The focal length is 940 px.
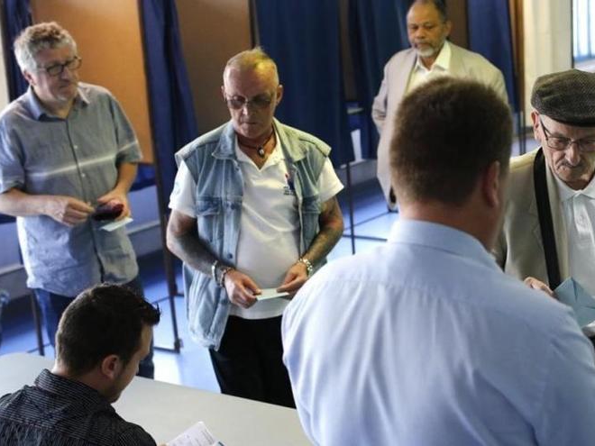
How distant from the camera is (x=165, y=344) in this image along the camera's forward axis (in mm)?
4553

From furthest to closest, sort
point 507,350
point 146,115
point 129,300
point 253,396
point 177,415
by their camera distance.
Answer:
point 146,115 > point 253,396 > point 177,415 > point 129,300 > point 507,350

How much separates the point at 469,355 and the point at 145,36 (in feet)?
10.7

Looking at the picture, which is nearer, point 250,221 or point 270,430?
point 270,430

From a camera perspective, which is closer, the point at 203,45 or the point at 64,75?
the point at 64,75

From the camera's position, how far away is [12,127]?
122 inches

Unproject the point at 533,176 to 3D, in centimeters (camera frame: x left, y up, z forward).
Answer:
(-53, 11, 208)

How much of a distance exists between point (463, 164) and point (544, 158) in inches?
40.4

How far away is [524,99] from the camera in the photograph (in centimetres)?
581

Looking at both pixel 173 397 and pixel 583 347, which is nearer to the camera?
pixel 583 347

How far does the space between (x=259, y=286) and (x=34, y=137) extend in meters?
0.98

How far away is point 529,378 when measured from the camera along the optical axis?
1.09 metres

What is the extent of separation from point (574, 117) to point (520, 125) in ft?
12.6

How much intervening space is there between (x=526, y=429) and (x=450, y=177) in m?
0.32

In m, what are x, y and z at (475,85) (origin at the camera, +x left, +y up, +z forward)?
(-0.23, 0.18, 1.19)

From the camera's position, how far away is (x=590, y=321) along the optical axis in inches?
71.6

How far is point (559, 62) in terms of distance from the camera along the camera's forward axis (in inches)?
228

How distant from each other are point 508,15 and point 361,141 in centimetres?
118

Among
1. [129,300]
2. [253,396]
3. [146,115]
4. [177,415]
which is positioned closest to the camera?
[129,300]

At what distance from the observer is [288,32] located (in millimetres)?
4896

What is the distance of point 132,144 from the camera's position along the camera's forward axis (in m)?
3.39

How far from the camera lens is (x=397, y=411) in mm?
1176

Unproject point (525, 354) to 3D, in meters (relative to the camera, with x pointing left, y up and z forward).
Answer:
(-0.27, -0.15, 1.09)
